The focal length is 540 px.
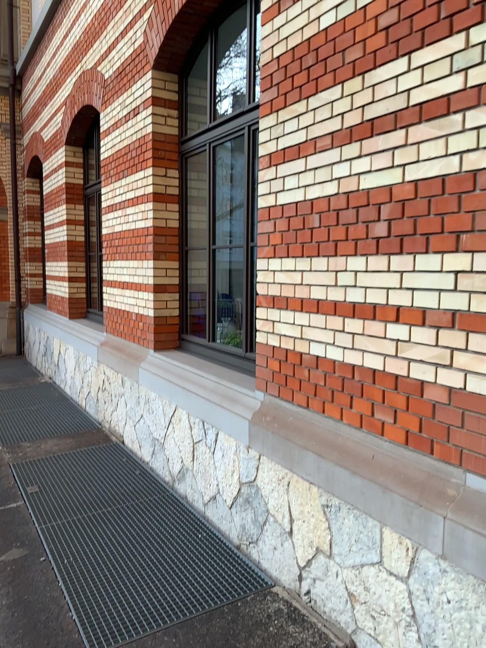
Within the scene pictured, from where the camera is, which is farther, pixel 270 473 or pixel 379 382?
pixel 270 473

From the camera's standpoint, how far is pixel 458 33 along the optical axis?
190 centimetres

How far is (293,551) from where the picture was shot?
2.73 meters

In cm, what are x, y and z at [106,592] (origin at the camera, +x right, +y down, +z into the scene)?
(-68, 139, 271)

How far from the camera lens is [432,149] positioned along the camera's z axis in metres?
2.01

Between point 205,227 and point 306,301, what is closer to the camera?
point 306,301

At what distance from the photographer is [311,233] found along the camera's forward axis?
269 cm

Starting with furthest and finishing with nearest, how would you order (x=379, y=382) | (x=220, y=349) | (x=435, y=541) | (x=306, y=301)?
(x=220, y=349) > (x=306, y=301) > (x=379, y=382) > (x=435, y=541)

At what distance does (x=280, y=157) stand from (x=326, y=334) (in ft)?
3.25

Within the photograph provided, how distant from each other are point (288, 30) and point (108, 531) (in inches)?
119

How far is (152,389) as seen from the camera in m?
4.46

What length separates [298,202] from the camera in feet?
9.06

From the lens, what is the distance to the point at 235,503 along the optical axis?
328cm

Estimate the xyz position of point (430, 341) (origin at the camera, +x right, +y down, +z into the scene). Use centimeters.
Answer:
(72, 10, 207)

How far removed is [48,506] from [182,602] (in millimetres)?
1478

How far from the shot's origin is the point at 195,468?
12.3ft

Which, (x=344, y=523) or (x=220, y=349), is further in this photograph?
(x=220, y=349)

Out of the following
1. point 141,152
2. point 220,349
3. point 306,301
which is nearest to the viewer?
point 306,301

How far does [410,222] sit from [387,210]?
5.4 inches

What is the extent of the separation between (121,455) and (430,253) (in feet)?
11.4

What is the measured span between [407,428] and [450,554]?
488mm

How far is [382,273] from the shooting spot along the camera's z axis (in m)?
2.28

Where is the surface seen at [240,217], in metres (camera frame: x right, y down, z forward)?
(-0.01, -0.71, 3.83)
